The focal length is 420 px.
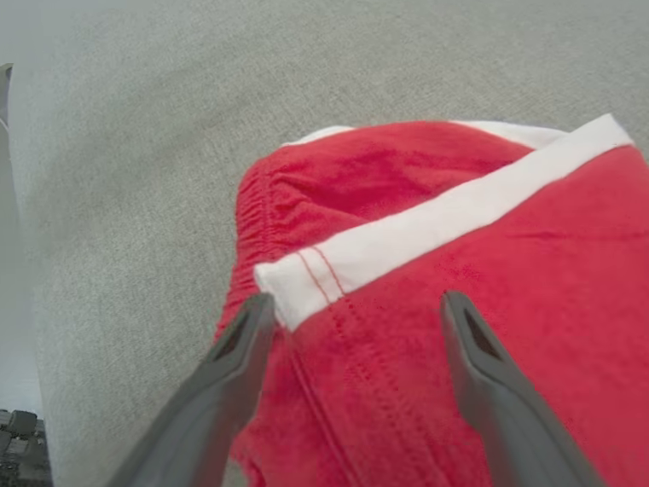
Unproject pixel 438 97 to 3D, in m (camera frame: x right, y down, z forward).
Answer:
(0.057, -0.073, 0.207)

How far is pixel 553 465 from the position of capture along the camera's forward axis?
0.187 ft

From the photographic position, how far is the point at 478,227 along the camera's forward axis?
0.425 ft

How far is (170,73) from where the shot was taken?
268 mm

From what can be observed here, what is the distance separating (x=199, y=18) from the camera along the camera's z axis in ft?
0.975

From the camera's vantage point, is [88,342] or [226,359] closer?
[226,359]

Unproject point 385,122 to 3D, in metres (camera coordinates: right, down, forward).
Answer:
(0.030, -0.059, 0.204)

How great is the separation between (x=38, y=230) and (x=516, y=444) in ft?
0.786

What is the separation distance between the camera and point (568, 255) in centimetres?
12.2

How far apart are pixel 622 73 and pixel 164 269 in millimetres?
244

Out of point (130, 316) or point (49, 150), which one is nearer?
point (130, 316)

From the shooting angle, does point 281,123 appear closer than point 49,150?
Yes

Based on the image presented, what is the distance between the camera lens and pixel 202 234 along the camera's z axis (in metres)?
0.190

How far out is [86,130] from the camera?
0.843 ft

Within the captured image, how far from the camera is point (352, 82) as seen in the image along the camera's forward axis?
0.226m

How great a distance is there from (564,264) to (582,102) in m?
0.116

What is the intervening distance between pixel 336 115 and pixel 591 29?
0.526 feet

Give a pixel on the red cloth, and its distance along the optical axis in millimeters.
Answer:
(549, 312), 117 millimeters
